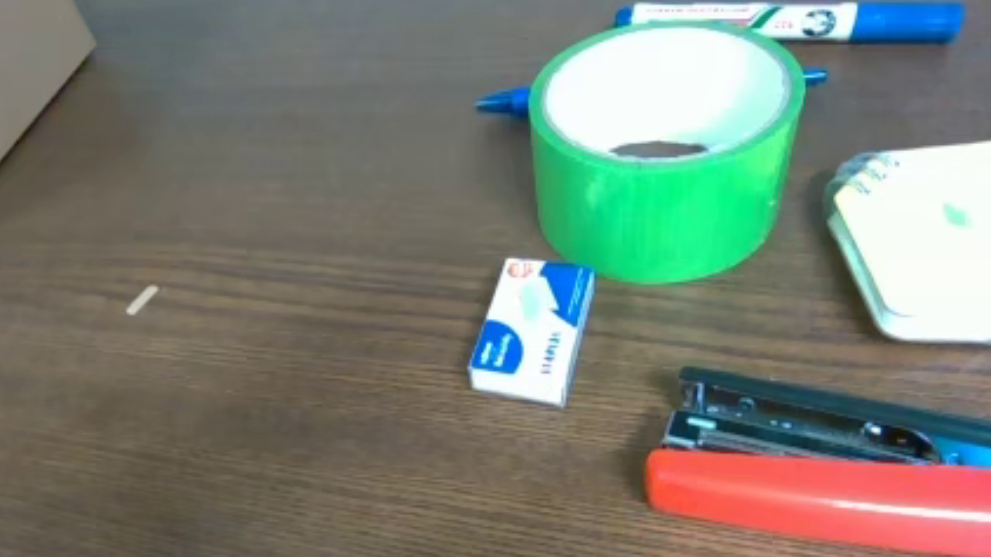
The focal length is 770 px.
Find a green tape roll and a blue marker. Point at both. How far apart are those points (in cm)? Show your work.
Green tape roll: pixel (661, 219), depth ≈ 25.2 cm
Blue marker: pixel (848, 19), depth ≈ 32.5 cm
Gap across the image ≈ 14.8 cm
Depth gap = 32.5 − 25.2 = 7.3 cm
Total distance = √(gap across the image² + depth gap²) = √(14.8² + 7.3²) = 16.5 cm
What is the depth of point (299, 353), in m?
0.29
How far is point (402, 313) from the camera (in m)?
0.29
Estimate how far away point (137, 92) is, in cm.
45.0
